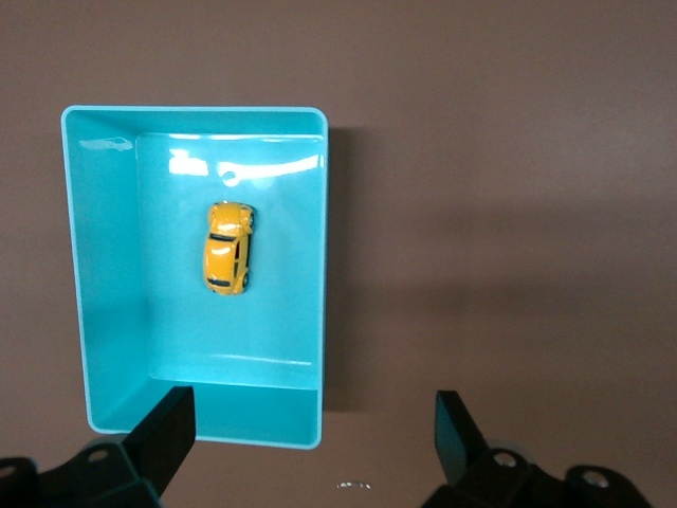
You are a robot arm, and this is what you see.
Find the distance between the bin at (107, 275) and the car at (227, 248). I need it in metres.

0.129 m.

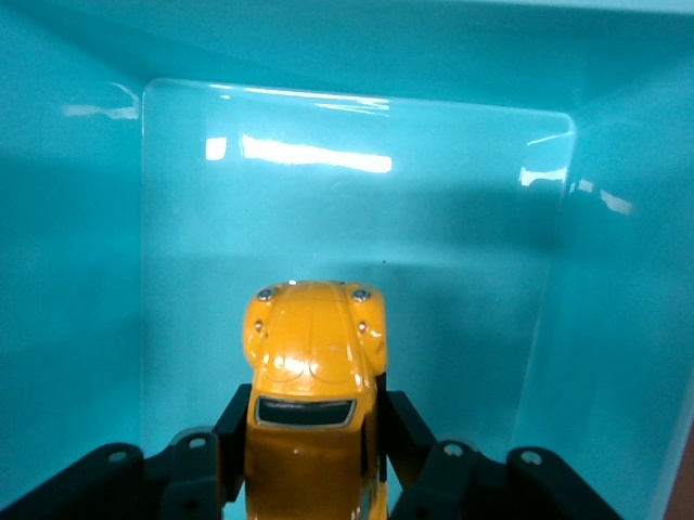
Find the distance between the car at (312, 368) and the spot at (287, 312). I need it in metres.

0.020 m.

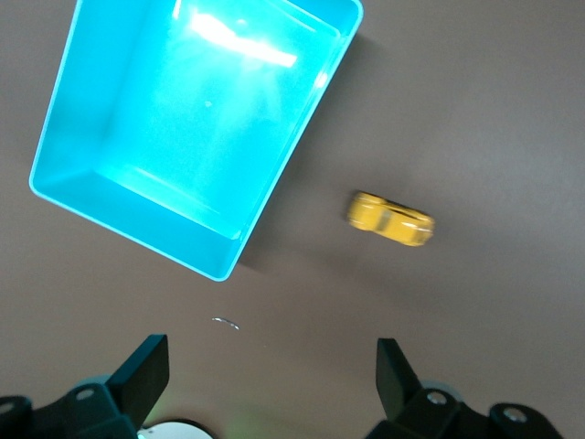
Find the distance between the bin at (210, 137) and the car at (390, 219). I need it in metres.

0.253 m.

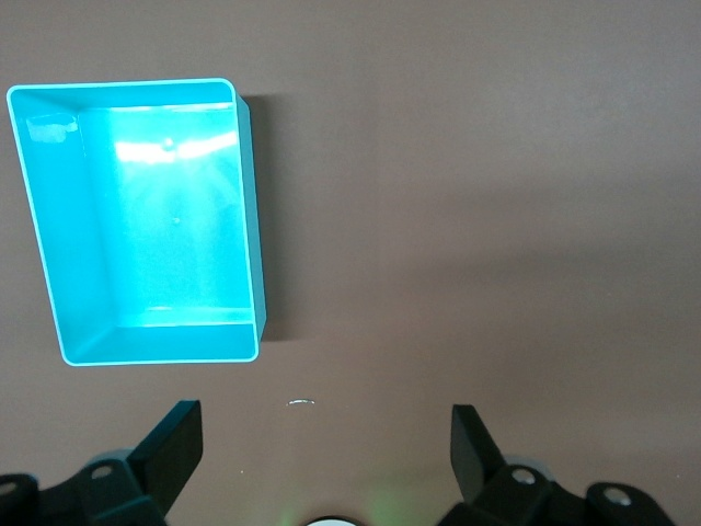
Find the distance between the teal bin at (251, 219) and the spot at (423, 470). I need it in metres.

0.476 m.

